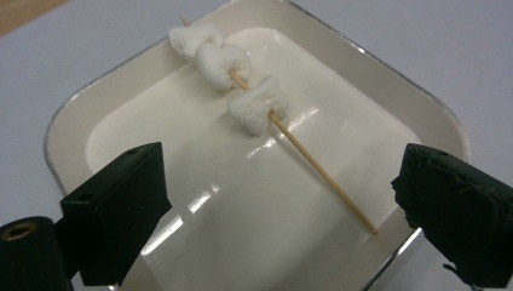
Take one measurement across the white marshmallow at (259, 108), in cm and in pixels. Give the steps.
True size: about 2.8 cm
Edges: (237, 123), (282, 93)
Size in pixels = sqrt((282 - 237)^2 + (123 - 93)^2) = 54 px
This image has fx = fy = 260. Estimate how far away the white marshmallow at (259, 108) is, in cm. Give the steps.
Depth = focal length * true size / size in pixels = 260 * 2.8 / 54 = 13.5 cm
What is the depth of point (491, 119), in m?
0.134
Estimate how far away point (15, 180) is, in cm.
13.8
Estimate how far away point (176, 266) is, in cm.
11.2
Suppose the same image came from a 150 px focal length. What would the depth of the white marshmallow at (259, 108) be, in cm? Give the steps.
Depth = focal length * true size / size in pixels = 150 * 2.8 / 54 = 7.8 cm
